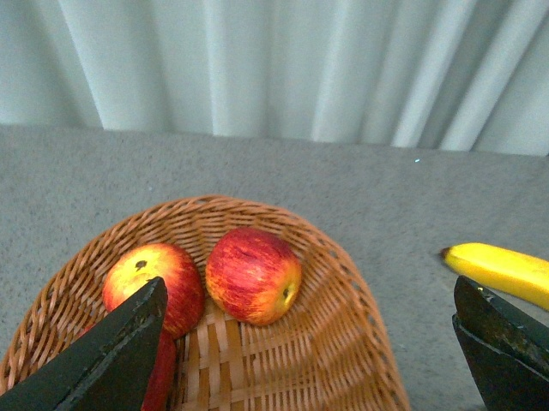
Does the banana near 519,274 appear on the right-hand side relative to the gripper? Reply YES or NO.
YES
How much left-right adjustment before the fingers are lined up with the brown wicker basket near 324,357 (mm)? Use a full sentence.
The off-center distance of the brown wicker basket near 324,357 from the gripper centerline is 29 mm to the right.
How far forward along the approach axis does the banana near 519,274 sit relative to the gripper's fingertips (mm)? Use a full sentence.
The gripper's remaining advance to be level with the banana near 519,274 is 163 mm.
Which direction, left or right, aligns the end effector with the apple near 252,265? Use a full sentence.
The apple near 252,265 is positioned to the gripper's left.
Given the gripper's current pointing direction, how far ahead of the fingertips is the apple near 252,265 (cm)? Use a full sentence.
In the pointing direction, the distance still to close between the jaws and the apple near 252,265 is 11.4 cm.
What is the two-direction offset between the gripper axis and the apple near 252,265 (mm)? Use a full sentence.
To center the apple near 252,265 on the tool axis, the gripper moves 24 mm to the left and 86 mm down.
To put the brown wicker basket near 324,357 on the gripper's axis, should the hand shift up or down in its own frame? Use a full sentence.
In the gripper's frame, pointing straight at the brown wicker basket near 324,357 requires the gripper to move down.
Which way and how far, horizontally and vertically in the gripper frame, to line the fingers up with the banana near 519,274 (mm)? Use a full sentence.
The sideways and vertical offset from the gripper's axis to the banana near 519,274 is 217 mm to the right and 137 mm down.
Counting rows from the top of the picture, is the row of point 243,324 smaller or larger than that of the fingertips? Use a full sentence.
The row number is larger for point 243,324.
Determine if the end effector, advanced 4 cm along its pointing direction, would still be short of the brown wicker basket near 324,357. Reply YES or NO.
YES
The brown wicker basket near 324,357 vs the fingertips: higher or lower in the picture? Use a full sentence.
The brown wicker basket near 324,357 is lower in the picture.
